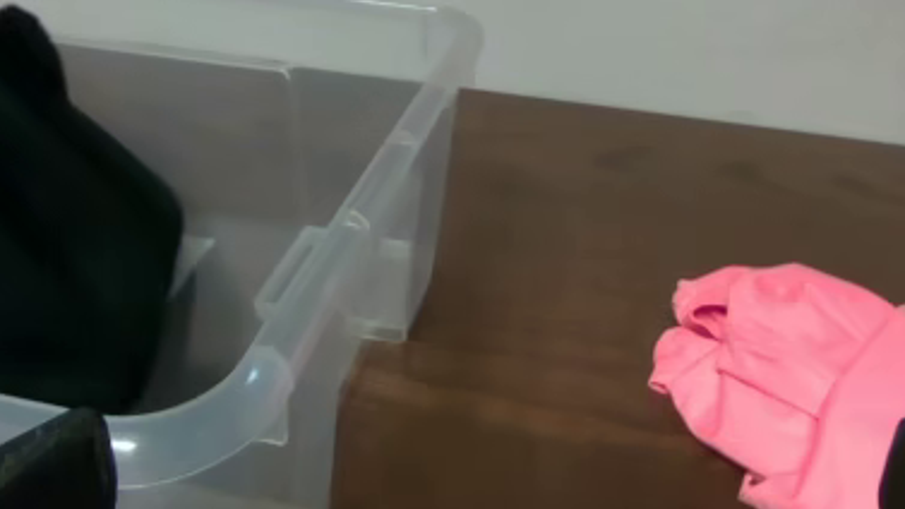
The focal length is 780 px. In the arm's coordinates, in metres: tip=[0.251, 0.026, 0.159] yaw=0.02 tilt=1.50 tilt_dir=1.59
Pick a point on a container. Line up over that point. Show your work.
Container: pixel (272, 90)
Going straight down, the gripper lands: below the picture
Gap right in the picture ≈ -0.114 m
Gap up in the picture ≈ 0.305 m
Picture right, in the arm's axes = (cos(yaw), sin(yaw)) = (cos(0.02), sin(0.02)) = (1.000, 0.020)
Picture up, in the arm's axes = (-sin(yaw), cos(yaw)) = (-0.020, 1.000)
Move = gap right × picture right + gap up × picture up = -0.114 × (1.000, 0.020) + 0.305 × (-0.020, 1.000) = (-0.120, 0.303) m
New position = tip + move = (0.251, 0.026) + (-0.120, 0.303) = (0.131, 0.329) m
Length of the move = √((-0.120)² + 0.303²) = 0.326 m
Lined up to begin with (within 0.02 m)? 0.326 ≥ 0.02, so no
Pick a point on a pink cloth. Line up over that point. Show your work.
Pink cloth: pixel (795, 363)
Going straight down, the gripper lands: below the picture
Gap right in the picture ≈ 0.118 m
Gap up in the picture ≈ 0.166 m
Picture right, in the arm's axes = (cos(yaw), sin(yaw)) = (cos(0.02), sin(0.02)) = (1.000, 0.020)
Picture up, in the arm's axes = (-sin(yaw), cos(yaw)) = (-0.020, 1.000)
Move = gap right × picture right + gap up × picture up = 0.118 × (1.000, 0.020) + 0.166 × (-0.020, 1.000) = (0.115, 0.168) m
New position = tip + move = (0.251, 0.026) + (0.115, 0.168) = (0.366, 0.194) m
Length of the move = √(0.115² + 0.168²) = 0.204 m
Lined up to begin with (within 0.02 m)? 0.204 ≥ 0.02, so no
